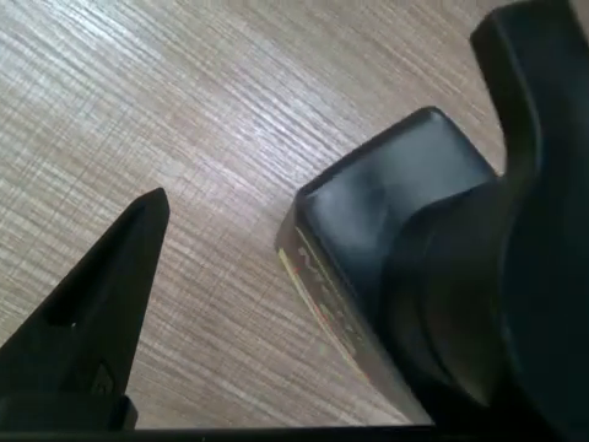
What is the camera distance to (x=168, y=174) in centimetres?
16.3

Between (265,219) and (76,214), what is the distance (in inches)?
2.96

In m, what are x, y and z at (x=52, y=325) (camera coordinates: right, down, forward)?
(-0.045, 0.020, 0.074)

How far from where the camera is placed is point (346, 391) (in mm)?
182

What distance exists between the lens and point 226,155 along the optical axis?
0.17 m

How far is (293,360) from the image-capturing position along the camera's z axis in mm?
177

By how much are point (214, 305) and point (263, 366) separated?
35 millimetres

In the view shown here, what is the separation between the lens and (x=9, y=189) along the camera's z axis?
0.499 feet

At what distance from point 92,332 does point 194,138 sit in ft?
0.34

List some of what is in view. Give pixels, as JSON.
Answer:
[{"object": "black box", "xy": [378, 195]}]

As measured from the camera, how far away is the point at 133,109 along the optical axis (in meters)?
0.16

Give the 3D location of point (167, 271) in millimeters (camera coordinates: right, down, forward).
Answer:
(-52, 21, 165)

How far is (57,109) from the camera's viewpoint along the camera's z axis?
6.06 inches

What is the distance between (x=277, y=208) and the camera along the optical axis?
0.564ft

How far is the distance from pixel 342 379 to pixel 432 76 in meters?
0.14
